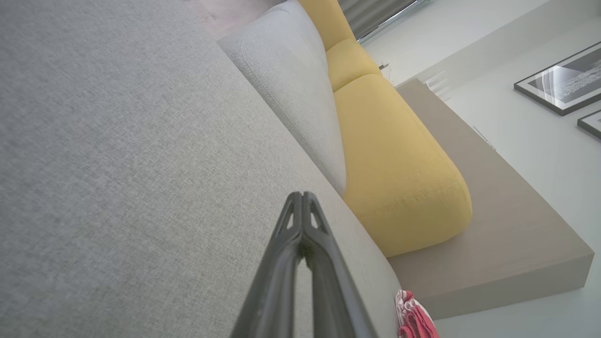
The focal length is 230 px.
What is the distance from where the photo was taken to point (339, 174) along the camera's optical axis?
74.0 centimetres

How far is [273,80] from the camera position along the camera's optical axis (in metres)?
0.57

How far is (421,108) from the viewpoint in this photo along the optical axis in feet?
4.76

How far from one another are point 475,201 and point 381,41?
2.55 metres

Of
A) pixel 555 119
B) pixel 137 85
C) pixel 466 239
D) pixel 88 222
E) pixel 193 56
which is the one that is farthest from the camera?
pixel 555 119

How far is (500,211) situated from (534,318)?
38.9 centimetres

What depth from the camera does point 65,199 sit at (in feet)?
0.38

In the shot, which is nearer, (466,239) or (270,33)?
(270,33)

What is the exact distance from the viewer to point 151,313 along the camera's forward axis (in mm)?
129

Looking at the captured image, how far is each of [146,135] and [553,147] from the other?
1.63 meters

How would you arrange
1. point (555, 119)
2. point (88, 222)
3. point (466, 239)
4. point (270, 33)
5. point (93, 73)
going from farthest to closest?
point (555, 119) → point (466, 239) → point (270, 33) → point (93, 73) → point (88, 222)

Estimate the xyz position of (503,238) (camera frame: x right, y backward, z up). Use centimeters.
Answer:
(67.7, -74.1, -19.9)

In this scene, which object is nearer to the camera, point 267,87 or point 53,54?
point 53,54

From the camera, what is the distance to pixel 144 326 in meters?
0.12

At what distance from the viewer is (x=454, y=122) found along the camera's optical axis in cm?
121.0

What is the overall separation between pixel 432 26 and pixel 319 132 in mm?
2337

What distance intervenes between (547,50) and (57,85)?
2446mm

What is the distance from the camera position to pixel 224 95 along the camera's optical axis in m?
0.28

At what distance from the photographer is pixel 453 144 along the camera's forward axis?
1.12 m

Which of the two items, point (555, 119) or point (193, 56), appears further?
point (555, 119)

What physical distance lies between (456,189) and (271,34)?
75.6cm

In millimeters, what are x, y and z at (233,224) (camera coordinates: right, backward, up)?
(-59, -203, -40)

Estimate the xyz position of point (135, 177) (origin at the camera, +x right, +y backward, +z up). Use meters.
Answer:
(-0.109, -0.150, 0.001)
